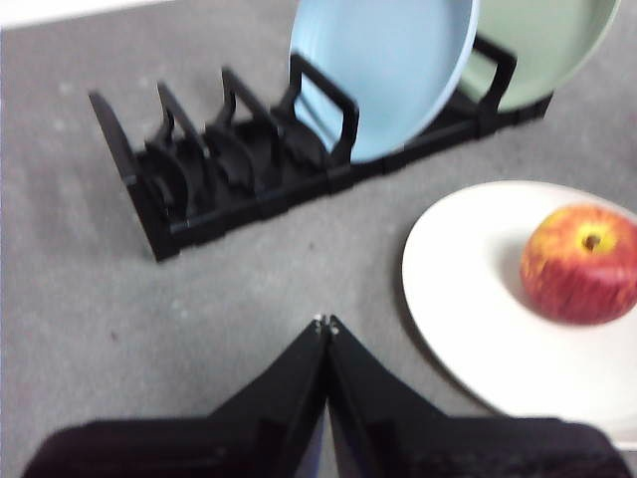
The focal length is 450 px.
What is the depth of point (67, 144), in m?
0.427
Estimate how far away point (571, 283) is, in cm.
26.8
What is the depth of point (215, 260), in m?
0.338
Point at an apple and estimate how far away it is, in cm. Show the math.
Pixel: (580, 264)
Edge pixels: (578, 204), (578, 324)
Span in the image = 324 − 204 = 120 px
Actual span ≈ 7.5 cm
Distance from the camera = focal length × actual span ÷ span in the image = 450 × 7.5 ÷ 120 = 28.1 cm
